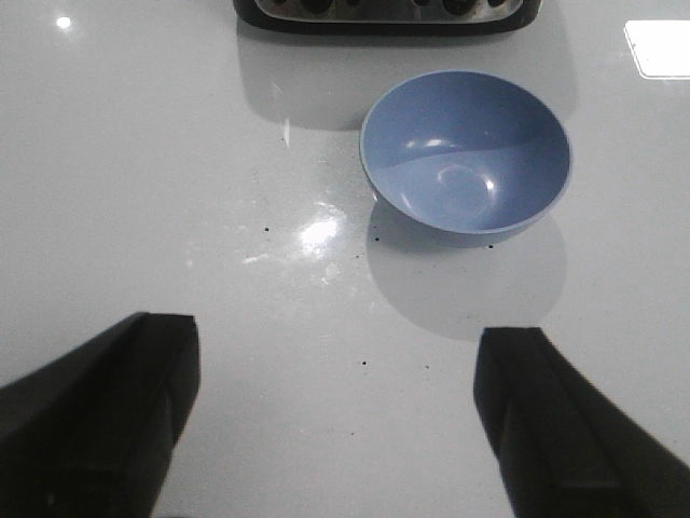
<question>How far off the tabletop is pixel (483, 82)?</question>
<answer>Approx. 5.3cm.</answer>
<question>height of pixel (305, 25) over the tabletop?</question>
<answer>Approx. 2.4cm.</answer>
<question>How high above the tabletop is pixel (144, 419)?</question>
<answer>Approx. 24.0cm.</answer>
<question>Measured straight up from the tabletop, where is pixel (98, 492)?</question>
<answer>Approx. 24.4cm.</answer>
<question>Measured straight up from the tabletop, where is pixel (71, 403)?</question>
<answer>Approx. 24.3cm.</answer>
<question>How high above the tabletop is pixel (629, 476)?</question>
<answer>Approx. 24.3cm.</answer>
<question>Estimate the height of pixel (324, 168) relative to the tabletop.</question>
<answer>Approx. 0.0cm.</answer>
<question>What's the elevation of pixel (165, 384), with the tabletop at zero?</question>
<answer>Approx. 23.4cm.</answer>
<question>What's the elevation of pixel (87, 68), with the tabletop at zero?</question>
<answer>Approx. 0.0cm.</answer>
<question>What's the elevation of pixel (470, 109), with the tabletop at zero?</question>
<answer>Approx. 3.3cm.</answer>
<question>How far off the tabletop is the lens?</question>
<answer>Approx. 32.0cm.</answer>
